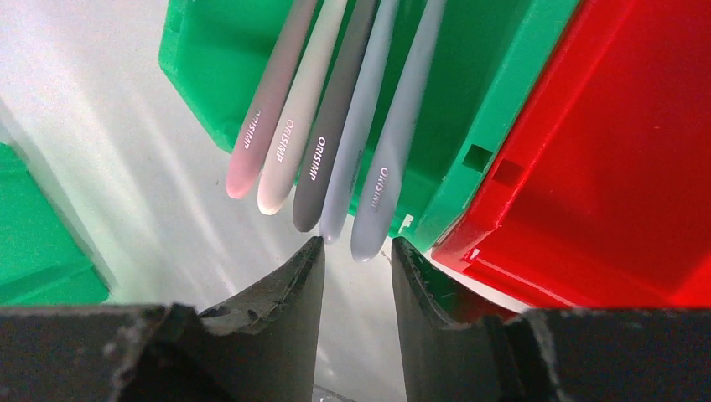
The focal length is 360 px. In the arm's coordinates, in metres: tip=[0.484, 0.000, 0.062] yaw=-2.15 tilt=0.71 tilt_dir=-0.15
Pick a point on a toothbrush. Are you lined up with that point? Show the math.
Toothbrush: at (289, 138)
Going straight down, the gripper lands at: (357, 244)
Gap right in the image ≈ -0.032 m
Gap up in the image ≈ 0.043 m
Image right, in the arm's axes = (cos(yaw), sin(yaw)) = (cos(-2.15), sin(-2.15)) = (-0.547, -0.837)
Image up, in the arm's axes = (-sin(yaw), cos(yaw)) = (0.837, -0.547)
Move = gap right × image right + gap up × image up = -0.032 × (-0.547, -0.837) + 0.043 × (0.837, -0.547) = (0.053, 0.003) m
Target = tip + move = (0.484, 0.000) + (0.053, 0.003) = (0.537, 0.003) m
Distance to move = √(0.053² + 0.003²) = 0.053 m
Lined up (within 0.02 m)? 0.053 ≥ 0.02, so no
